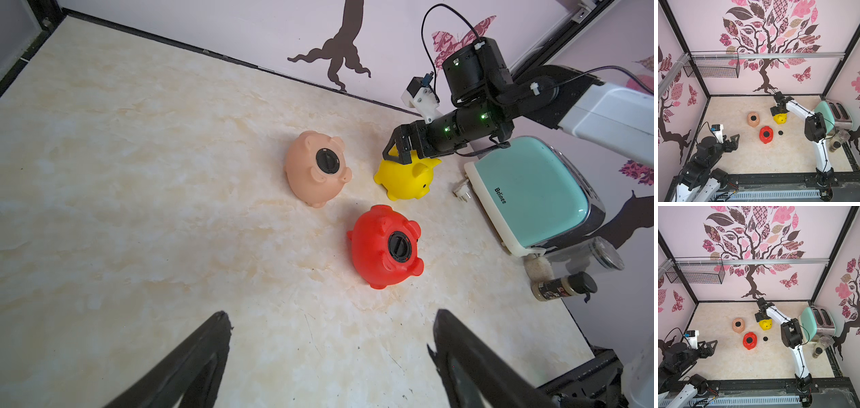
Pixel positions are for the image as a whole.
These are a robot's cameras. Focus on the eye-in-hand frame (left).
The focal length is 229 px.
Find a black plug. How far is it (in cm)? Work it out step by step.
Location: (327, 161)
Endpoints: (327, 149), (327, 174)
Size in pixels = 174 − 149 = 25 px
Actual size ≈ 4.1 cm
Depth = focal length × actual size / size in pixels = 229 × 4.1 / 25 = 37.6 cm
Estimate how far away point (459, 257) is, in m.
0.506
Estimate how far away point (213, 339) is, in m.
0.083
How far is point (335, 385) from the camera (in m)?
0.302
